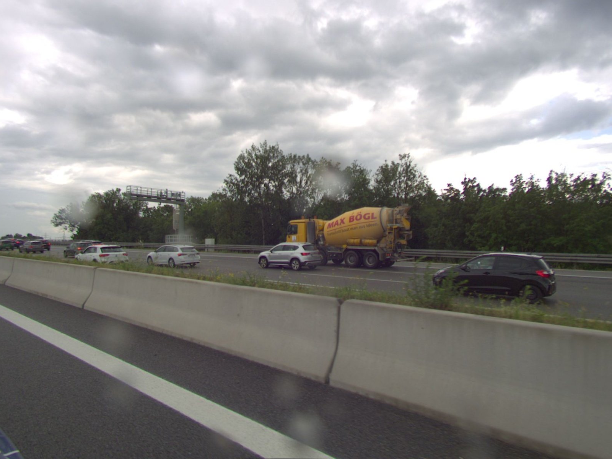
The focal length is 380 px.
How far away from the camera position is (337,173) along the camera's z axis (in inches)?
2667

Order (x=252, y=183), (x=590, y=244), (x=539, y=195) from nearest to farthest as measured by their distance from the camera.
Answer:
(x=590, y=244)
(x=539, y=195)
(x=252, y=183)

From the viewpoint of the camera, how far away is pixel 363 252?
23.8 metres

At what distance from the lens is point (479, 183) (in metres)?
62.3

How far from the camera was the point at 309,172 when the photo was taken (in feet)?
229

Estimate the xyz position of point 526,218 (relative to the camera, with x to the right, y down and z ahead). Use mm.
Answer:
(28596, -1335, 51553)

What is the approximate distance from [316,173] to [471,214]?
2627cm

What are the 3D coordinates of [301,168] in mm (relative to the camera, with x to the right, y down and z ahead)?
(-899, -11993, 77423)

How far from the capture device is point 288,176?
69410 mm

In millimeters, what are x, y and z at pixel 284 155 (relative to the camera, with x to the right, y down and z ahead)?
(-4062, -13271, 70004)

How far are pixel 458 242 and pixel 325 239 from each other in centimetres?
4023

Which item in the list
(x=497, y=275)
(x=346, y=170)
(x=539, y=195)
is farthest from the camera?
(x=346, y=170)

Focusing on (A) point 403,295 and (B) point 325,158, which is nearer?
(A) point 403,295

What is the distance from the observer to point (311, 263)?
71.1 feet

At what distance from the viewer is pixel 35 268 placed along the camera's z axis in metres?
9.87

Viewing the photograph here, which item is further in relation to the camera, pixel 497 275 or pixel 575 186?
pixel 575 186

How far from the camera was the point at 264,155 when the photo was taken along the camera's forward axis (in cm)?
7212

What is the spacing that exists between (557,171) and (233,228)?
55.4m

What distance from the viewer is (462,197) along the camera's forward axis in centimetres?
6495

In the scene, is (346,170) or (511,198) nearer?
(511,198)

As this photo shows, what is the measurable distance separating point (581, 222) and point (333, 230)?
37.0 meters

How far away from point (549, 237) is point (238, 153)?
48.6 meters

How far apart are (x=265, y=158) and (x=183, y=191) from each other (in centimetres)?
1877
